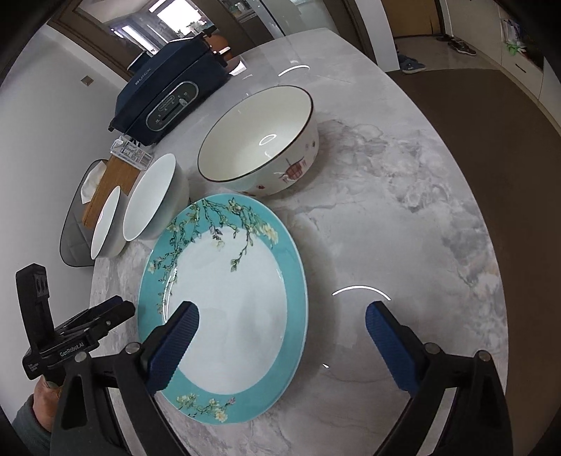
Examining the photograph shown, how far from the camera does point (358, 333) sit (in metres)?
0.142

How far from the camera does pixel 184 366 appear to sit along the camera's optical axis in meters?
0.197

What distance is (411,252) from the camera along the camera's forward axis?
0.144 metres

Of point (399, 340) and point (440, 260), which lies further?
point (440, 260)

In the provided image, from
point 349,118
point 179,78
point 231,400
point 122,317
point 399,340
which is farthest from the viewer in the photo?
point 179,78

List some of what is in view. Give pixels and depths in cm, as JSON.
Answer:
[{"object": "dark blue appliance", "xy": [168, 94], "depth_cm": 35.6}]

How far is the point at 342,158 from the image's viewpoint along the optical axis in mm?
193

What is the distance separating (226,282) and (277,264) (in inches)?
2.42

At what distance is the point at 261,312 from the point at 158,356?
0.120 m

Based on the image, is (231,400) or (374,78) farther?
(374,78)

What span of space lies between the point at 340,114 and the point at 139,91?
0.453 metres

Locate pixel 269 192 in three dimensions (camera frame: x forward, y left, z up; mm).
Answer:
(178, 11, 42)

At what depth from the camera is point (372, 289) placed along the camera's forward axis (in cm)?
14.8

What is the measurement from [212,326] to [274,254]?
10.0cm

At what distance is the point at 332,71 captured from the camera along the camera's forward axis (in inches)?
10.43

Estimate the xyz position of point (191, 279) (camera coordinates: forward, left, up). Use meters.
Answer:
(0.231, 0.105, -0.042)

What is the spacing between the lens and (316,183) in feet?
0.645

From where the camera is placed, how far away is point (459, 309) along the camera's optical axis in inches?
4.41
